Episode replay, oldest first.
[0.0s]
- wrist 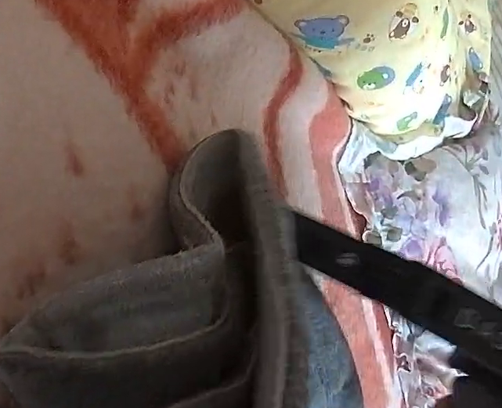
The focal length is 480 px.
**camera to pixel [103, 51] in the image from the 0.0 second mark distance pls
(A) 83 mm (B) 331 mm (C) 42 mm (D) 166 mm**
D

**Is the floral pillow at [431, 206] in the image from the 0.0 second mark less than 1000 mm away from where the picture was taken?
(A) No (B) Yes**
B

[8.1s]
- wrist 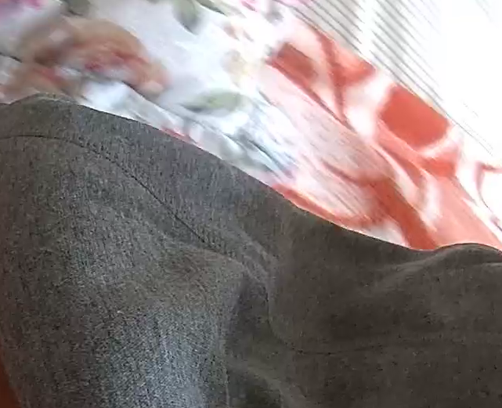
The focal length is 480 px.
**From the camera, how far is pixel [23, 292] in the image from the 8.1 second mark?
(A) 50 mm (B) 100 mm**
B

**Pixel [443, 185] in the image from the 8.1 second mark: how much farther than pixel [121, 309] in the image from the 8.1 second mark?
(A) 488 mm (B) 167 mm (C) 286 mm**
A

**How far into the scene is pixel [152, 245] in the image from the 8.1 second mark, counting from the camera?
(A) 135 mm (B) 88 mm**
A

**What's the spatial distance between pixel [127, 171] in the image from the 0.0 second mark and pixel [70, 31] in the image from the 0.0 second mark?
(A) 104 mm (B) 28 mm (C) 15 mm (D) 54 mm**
D

